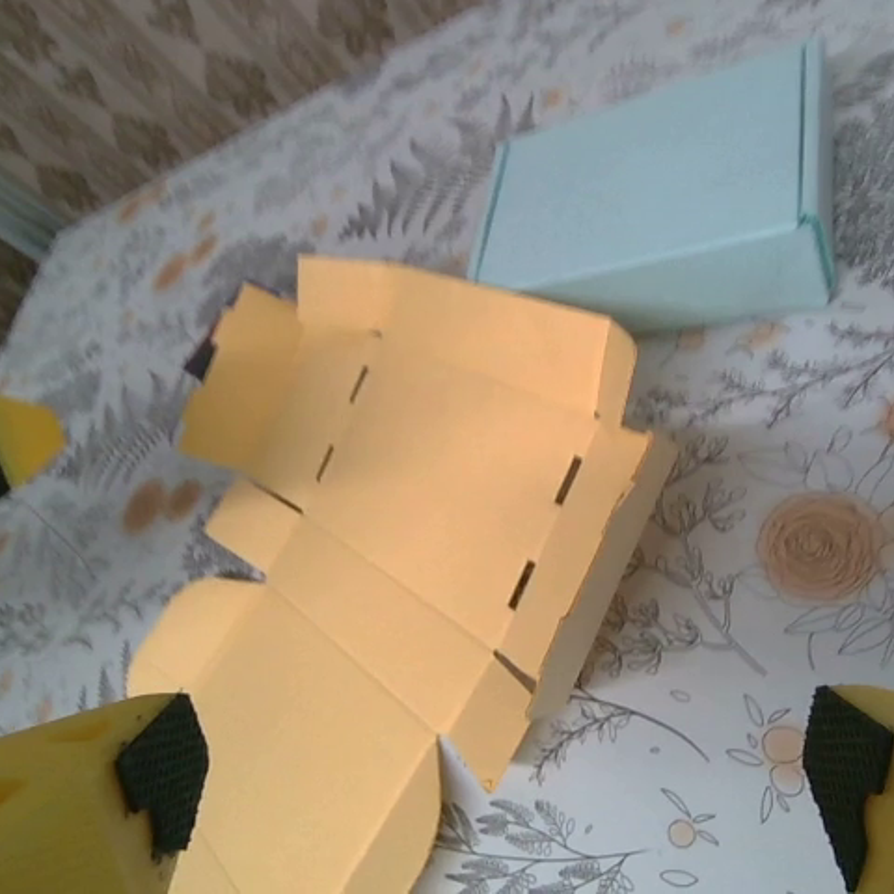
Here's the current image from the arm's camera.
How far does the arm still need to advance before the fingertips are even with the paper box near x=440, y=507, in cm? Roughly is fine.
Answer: ~21 cm
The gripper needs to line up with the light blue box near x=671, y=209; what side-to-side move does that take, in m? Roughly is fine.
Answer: 0.07 m to the right
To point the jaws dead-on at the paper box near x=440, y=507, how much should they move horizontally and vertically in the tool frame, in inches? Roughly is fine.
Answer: 1 in to the left / 4 in down
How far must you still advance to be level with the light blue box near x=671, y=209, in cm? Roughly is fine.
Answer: ~23 cm
